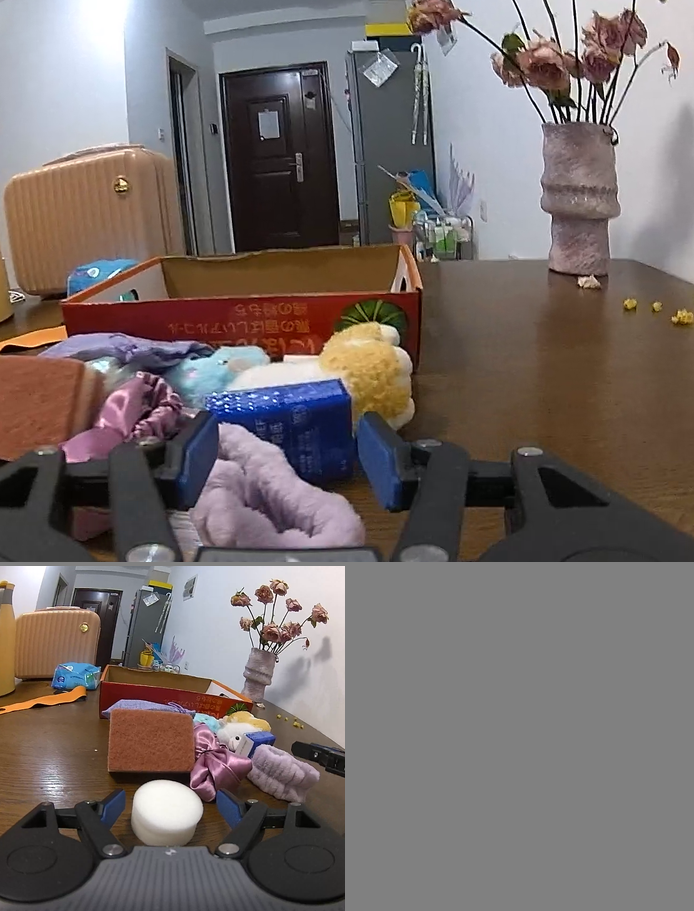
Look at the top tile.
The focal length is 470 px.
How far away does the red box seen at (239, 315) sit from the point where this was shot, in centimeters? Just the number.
36.4
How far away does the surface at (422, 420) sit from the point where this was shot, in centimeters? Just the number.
30.0
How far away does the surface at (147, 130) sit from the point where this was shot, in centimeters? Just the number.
297.0
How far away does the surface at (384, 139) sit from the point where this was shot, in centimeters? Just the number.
311.6
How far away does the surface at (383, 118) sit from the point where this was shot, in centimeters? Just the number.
308.3
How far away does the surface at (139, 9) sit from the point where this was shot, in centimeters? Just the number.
271.4
